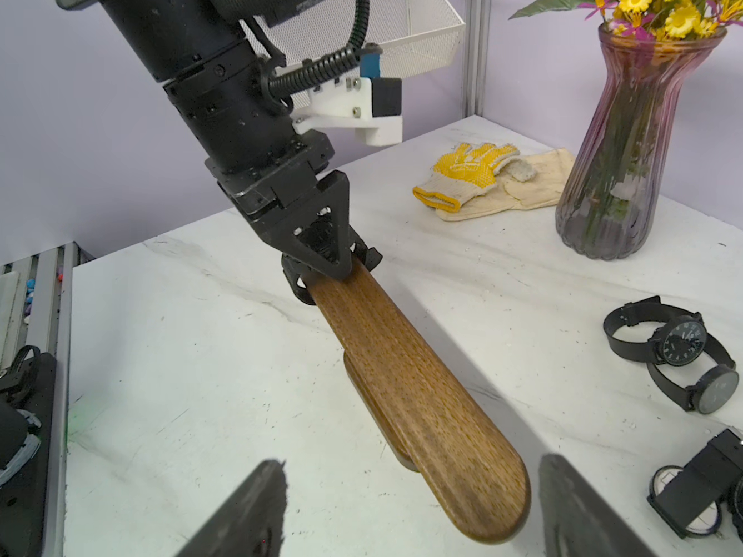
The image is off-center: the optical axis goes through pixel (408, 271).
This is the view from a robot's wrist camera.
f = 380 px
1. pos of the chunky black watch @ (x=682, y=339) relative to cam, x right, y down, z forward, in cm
(22.4, 5.8, 30.4)
